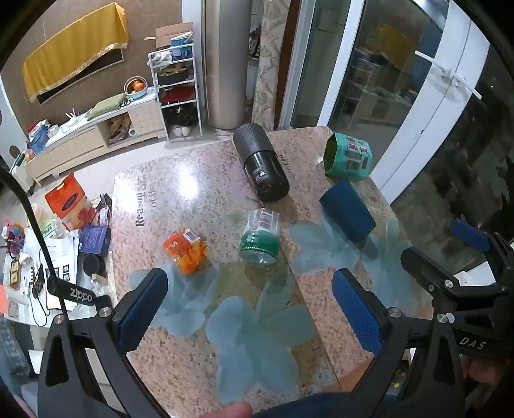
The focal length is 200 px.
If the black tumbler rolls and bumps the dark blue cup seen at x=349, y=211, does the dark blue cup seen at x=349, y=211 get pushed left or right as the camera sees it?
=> right
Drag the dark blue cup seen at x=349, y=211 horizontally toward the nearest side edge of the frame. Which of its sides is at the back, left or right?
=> left
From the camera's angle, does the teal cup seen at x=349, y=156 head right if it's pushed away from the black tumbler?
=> yes
